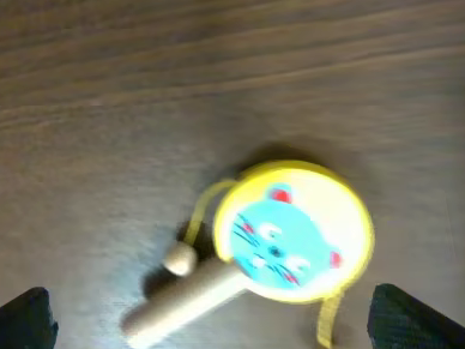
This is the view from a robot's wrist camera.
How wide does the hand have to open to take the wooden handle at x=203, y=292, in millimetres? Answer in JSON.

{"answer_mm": 15}

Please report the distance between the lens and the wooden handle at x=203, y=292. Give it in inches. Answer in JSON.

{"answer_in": 5.5}

